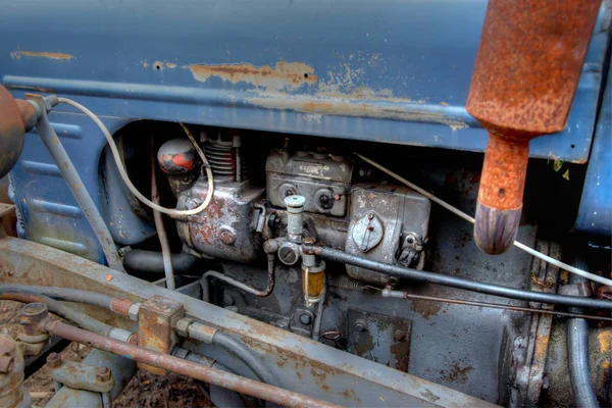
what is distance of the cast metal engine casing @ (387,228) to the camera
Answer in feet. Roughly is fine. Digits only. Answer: 4
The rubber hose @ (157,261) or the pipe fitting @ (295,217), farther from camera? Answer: rubber hose
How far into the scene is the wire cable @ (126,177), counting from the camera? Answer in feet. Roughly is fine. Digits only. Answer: 4
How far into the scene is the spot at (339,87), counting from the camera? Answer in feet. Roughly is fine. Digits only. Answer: 4
